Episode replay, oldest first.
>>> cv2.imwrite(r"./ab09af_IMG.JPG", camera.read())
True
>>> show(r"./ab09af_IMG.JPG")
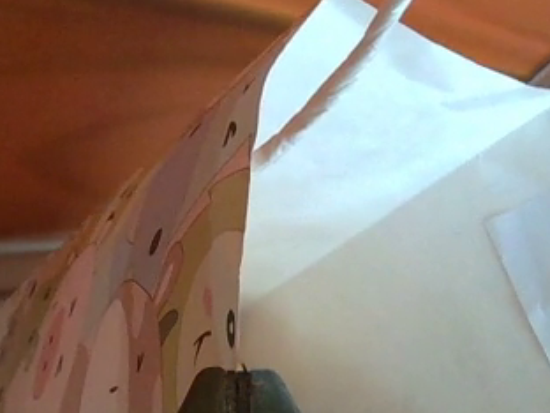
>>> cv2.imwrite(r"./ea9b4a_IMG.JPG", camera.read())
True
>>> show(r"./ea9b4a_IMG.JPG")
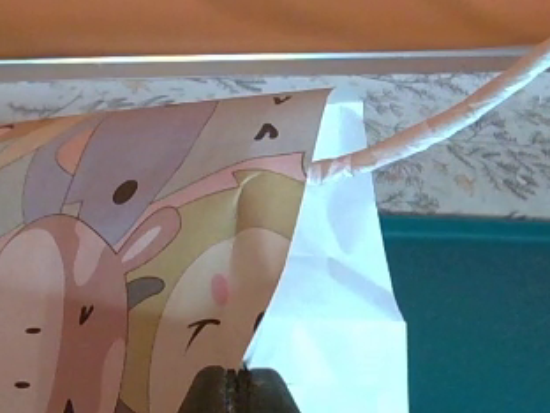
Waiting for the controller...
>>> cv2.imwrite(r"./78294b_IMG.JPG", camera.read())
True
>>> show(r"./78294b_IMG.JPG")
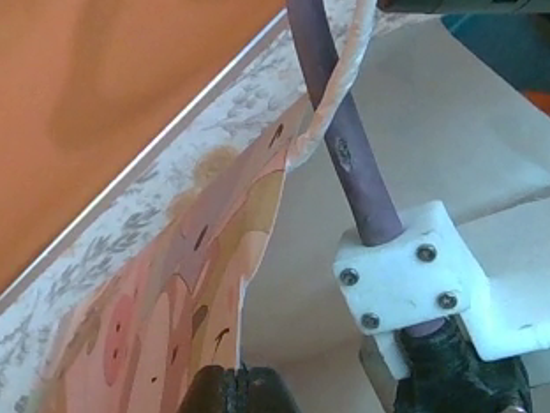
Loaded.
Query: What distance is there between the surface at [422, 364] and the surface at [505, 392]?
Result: 0.6 inches.
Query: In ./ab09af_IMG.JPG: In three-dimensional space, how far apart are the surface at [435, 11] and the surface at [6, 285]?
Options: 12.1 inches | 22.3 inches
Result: 12.1 inches
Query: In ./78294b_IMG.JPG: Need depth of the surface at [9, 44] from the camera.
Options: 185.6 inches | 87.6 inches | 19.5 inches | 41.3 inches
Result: 19.5 inches
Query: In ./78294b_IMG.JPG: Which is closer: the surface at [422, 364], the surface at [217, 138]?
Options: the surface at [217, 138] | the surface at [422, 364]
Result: the surface at [422, 364]
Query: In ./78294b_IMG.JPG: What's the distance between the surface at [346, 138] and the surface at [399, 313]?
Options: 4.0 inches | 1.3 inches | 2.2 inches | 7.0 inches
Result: 1.3 inches
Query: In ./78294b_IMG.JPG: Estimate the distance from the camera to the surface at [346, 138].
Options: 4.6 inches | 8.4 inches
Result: 4.6 inches
